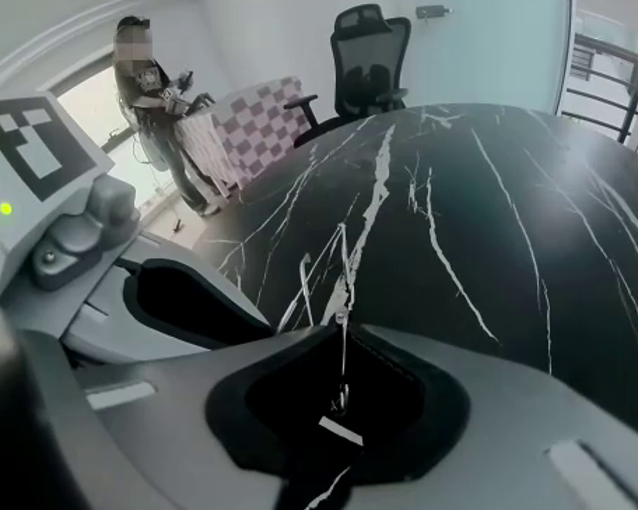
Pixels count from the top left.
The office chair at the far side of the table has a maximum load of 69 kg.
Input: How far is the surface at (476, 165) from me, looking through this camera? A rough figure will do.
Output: 0.21 meters
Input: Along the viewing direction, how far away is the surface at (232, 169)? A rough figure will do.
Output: 1.07 meters
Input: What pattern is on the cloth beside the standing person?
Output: A checkered pattern
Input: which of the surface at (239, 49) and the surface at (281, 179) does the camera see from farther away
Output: The surface at (239, 49)
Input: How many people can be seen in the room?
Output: There is one person in view.
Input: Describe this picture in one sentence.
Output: A gripper is held over a dark, marble-patterned tabletop in a bright room, with an office chair and a standing person with a blurred face in the background.
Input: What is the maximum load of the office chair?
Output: The office chair's maximum load is 69 kg.
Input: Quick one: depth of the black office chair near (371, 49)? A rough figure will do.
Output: 0.83 meters
